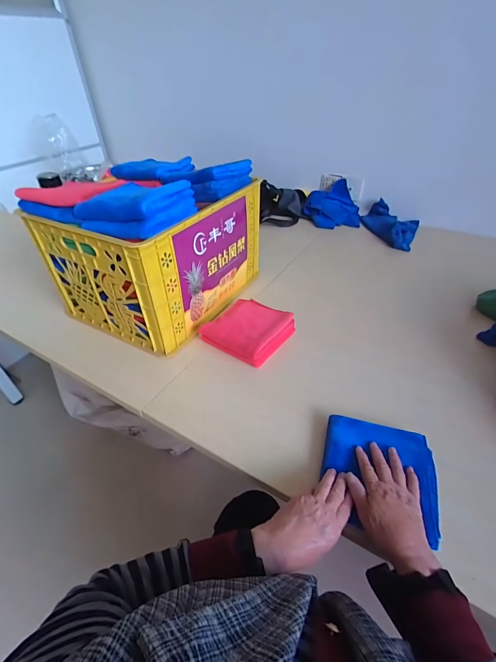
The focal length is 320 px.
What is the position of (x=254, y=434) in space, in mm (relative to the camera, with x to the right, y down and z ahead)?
(12, 195, 608)

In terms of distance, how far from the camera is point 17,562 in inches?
70.26

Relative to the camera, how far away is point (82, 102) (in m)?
2.062

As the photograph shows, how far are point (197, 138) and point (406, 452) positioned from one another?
252.2 centimetres

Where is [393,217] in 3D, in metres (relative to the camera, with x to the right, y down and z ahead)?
(0.674, -0.526, 1.502)

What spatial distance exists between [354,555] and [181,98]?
2.750m

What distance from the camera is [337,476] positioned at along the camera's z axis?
513 millimetres

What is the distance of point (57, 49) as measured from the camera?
6.191 ft

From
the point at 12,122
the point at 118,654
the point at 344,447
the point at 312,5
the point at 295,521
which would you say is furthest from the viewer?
the point at 12,122

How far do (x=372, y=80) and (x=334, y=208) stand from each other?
73.5 cm

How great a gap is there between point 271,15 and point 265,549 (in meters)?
2.596

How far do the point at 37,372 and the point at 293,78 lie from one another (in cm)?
233.2

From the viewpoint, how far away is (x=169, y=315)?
73.4 cm

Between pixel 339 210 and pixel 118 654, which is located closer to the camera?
pixel 118 654

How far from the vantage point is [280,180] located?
7.004 ft

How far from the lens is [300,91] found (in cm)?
193.5

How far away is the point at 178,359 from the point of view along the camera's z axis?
77.0 cm

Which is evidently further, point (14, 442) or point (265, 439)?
point (14, 442)

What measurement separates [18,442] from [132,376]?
66.63 inches

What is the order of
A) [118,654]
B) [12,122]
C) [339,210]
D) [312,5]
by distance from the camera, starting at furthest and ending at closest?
[12,122], [312,5], [339,210], [118,654]

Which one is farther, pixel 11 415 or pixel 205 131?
pixel 205 131

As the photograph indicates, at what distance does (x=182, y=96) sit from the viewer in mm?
2281

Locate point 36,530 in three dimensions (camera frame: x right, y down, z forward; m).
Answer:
(-1.192, 1.126, 1.826)
